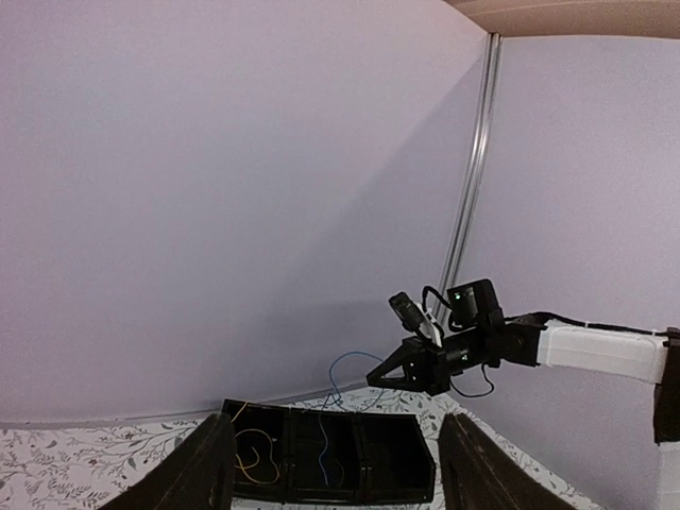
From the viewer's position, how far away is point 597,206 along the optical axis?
0.601 meters

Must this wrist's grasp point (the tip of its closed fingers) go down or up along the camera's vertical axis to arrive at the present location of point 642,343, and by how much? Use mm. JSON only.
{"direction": "down", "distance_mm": 60}

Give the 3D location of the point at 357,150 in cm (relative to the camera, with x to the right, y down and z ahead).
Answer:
(4.0, -19.3, 68.1)

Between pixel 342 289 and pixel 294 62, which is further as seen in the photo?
pixel 342 289

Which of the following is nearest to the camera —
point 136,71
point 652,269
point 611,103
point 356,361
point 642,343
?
point 642,343

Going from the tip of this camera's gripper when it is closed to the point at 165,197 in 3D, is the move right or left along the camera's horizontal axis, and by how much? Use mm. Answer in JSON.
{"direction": "left", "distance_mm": 271}

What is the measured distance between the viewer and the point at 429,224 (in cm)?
84.8

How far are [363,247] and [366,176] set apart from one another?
14.8 cm

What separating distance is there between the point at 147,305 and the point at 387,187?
0.521 m

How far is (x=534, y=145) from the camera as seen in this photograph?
2.369 ft

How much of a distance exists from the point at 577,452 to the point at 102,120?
1091 mm

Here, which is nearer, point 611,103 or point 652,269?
point 652,269

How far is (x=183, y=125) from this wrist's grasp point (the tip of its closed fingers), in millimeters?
535

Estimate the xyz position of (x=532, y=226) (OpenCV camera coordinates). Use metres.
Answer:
(0.441, -0.053, 0.734)

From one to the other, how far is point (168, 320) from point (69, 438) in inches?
12.02

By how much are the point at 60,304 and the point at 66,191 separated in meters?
0.186

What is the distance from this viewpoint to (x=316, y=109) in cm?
61.1

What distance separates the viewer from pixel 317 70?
0.587 metres

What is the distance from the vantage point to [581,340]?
37.8 cm

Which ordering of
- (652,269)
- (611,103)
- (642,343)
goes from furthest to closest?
(611,103) > (652,269) > (642,343)

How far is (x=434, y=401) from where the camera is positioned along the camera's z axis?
0.823 m

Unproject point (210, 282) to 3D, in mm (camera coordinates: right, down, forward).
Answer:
(-220, 56, 607)

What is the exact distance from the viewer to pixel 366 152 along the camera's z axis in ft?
2.272

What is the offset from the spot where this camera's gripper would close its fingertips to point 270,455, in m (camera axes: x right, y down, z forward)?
(-0.119, 0.315, 0.477)

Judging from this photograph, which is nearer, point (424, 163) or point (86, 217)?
point (86, 217)

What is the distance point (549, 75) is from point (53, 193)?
3.274 ft

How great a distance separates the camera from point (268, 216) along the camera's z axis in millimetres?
627
